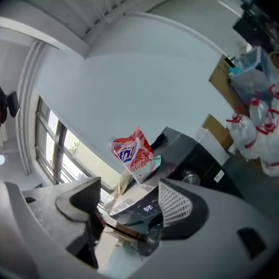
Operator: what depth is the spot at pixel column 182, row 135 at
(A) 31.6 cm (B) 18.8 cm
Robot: (A) 31.6 cm
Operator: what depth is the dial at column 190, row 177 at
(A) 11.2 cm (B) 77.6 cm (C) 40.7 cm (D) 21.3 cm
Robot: (D) 21.3 cm
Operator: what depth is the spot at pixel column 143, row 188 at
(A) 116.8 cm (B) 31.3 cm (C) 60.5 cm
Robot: (B) 31.3 cm
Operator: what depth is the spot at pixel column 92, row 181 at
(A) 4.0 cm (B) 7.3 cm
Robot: (B) 7.3 cm
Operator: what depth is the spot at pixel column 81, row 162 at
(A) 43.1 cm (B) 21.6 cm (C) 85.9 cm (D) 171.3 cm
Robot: (D) 171.3 cm
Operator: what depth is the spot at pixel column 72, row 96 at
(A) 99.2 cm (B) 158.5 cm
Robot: (A) 99.2 cm
